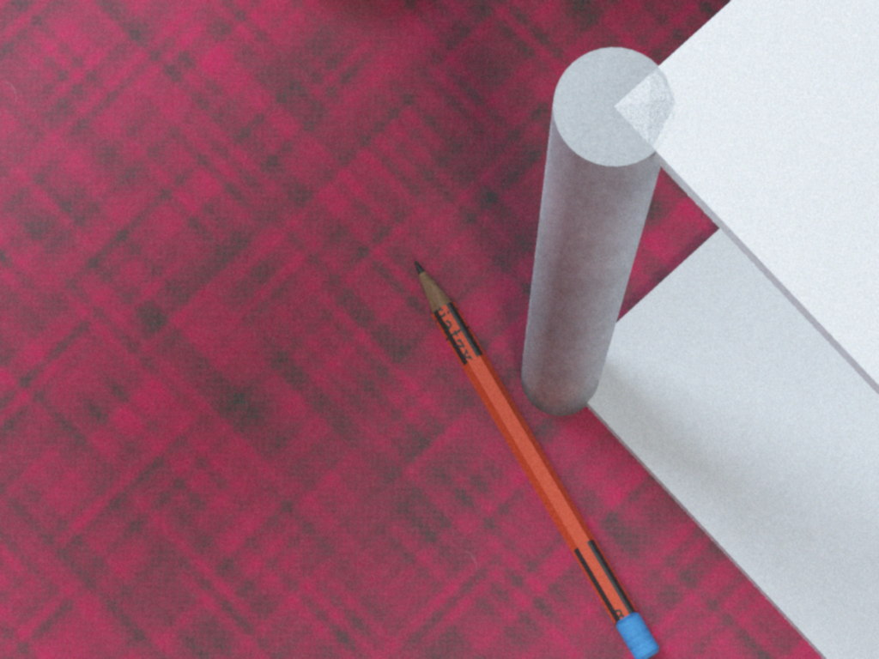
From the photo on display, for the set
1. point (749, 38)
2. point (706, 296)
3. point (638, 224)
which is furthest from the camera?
point (706, 296)

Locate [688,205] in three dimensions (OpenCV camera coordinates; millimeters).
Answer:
(69, -35, 897)

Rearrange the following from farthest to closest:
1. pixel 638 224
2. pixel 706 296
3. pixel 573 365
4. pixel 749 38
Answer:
pixel 706 296, pixel 573 365, pixel 638 224, pixel 749 38

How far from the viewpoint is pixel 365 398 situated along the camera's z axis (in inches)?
35.00

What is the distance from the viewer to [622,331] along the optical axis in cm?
88.5

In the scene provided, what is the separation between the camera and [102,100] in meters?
0.903

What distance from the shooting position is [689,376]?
0.882 m

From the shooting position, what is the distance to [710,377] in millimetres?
882

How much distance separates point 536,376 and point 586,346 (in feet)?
0.223

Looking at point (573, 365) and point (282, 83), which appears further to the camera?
point (282, 83)

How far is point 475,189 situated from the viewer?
898 mm

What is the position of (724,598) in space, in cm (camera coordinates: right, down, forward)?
(7.8, 7.4, 87.9)

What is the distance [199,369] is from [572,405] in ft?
0.345

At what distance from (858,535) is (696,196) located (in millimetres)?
324

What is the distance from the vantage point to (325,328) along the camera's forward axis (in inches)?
35.12

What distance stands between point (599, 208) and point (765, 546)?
28.9 centimetres

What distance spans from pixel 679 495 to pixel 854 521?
4.8cm

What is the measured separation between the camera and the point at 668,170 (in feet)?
1.874

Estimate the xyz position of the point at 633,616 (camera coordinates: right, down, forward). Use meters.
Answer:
(0.053, 0.078, 0.872)

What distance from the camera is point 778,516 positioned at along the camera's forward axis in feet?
2.874

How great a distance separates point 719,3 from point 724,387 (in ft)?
0.363

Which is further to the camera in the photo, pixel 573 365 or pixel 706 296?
pixel 706 296

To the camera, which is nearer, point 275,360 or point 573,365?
point 573,365
